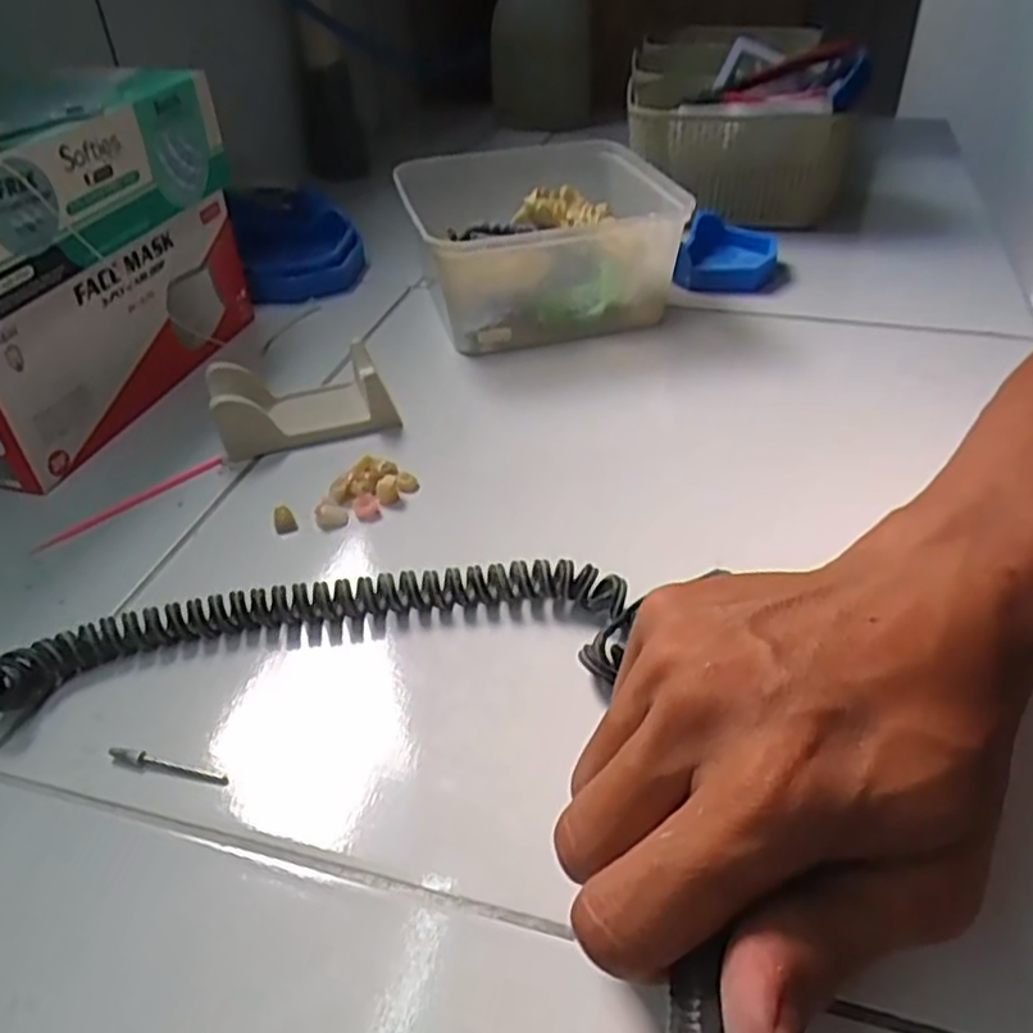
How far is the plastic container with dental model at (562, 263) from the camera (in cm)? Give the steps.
Edge pixels: (401, 197), (694, 199)
Actual size ~ 18.9 cm
Size in the image = sqrt((694 - 401)**2 + (199 - 197)**2) = 293 px
Focal length ~ 820 px
Distance from the camera = focal length * actual size / size in the image = 820 * 18.9 / 293 = 52.9 cm
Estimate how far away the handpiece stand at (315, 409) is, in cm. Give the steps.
Edge pixels: (211, 417), (382, 381)
Actual size ~ 9.2 cm
Size in the image = sqrt((382 - 211)**2 + (417 - 381)**2) = 175 px
Distance from the camera = focal length * actual size / size in the image = 820 * 9.2 / 175 = 43.1 cm
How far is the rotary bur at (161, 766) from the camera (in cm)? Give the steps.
Edge pixels: (108, 753), (228, 779)
Actual size ~ 4.2 cm
Size in the image = sqrt((228 - 108)**2 + (779 - 753)**2) = 123 px
Distance from the camera = focal length * actual size / size in the image = 820 * 4.2 / 123 = 28.0 cm
